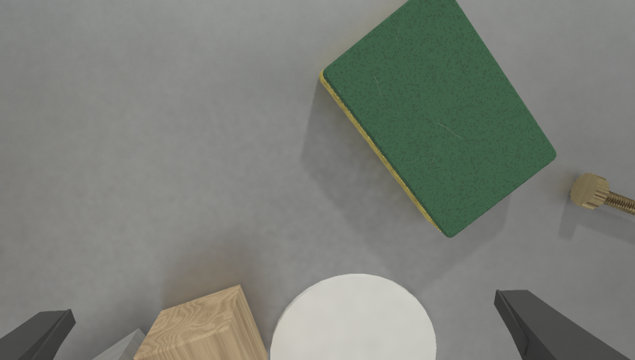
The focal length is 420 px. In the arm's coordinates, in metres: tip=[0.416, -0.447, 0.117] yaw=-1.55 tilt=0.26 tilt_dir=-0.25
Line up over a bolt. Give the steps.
Bolt: at (598, 193)
Where the gripper would land: (285, 187)
Error right in the picture: about 0.166 m
Error up in the picture: about -0.010 m
Picture right, in the arm's axes = (cos(yaw), sin(yaw)) = (cos(-1.55), sin(-1.55)) = (0.021, -1.000)
Picture up, in the arm's axes = (-sin(yaw), cos(yaw)) = (1.000, 0.021)
Move = error right * picture right + error up * picture up = 0.166 * (0.021, -1.000) + (-0.010) * (1.000, 0.021) = (-0.007, -0.166) m
Target = tip + move = (0.416, -0.447) + (-0.007, -0.166) = (0.409, -0.613) m
Length of the move = sqrt((-0.007)^2 + (-0.166)^2) = 0.166 m
Lined up before the move (within 0.02 m)? 0.166 >= 0.02, so no
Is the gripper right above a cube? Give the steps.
Cube: at (205, 331)
Where the gripper would land: (285, 187)
Error right in the picture: about -0.041 m
Error up in the picture: about -0.057 m
Picture right, in the arm's axes = (cos(yaw), sin(yaw)) = (cos(-1.55), sin(-1.55)) = (0.021, -1.000)
Picture up, in the arm's axes = (-sin(yaw), cos(yaw)) = (1.000, 0.021)
Move = error right * picture right + error up * picture up = -0.041 * (0.021, -1.000) + (-0.057) * (1.000, 0.021) = (-0.058, 0.040) m
Target = tip + move = (0.416, -0.447) + (-0.058, 0.040) = (0.358, -0.407) m
Length of the move = sqrt((-0.058)^2 + 0.040^2) = 0.070 m
Lined up (within 0.02 m)? 0.070 >= 0.02, so no
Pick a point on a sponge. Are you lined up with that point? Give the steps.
Sponge: at (439, 112)
Where the gripper would land: (285, 187)
Error right in the picture: about 0.074 m
Error up in the picture: about 0.037 m
Picture right, in the arm's axes = (cos(yaw), sin(yaw)) = (cos(-1.55), sin(-1.55)) = (0.021, -1.000)
Picture up, in the arm's axes = (-sin(yaw), cos(yaw)) = (1.000, 0.021)
Move = error right * picture right + error up * picture up = 0.074 * (0.021, -1.000) + 0.037 * (1.000, 0.021) = (0.039, -0.073) m
Target = tip + move = (0.416, -0.447) + (0.039, -0.073) = (0.455, -0.520) m
Length of the move = sqrt(0.039^2 + (-0.073)^2) = 0.083 m
Lined up (within 0.02 m)? 0.083 >= 0.02, so no
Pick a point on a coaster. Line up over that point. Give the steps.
Coaster: at (354, 322)
Where the gripper would land: (285, 187)
Error right in the picture: about 0.035 m
Error up in the picture: about -0.082 m
Picture right, in the arm's axes = (cos(yaw), sin(yaw)) = (cos(-1.55), sin(-1.55)) = (0.021, -1.000)
Picture up, in the arm's axes = (-sin(yaw), cos(yaw)) = (1.000, 0.021)
Move = error right * picture right + error up * picture up = 0.035 * (0.021, -1.000) + (-0.082) * (1.000, 0.021) = (-0.081, -0.037) m
Target = tip + move = (0.416, -0.447) + (-0.081, -0.037) = (0.335, -0.484) m
Length of the move = sqrt((-0.081)^2 + (-0.037)^2) = 0.089 m
Lined up before the move (within 0.02 m)? 0.089 >= 0.02, so no
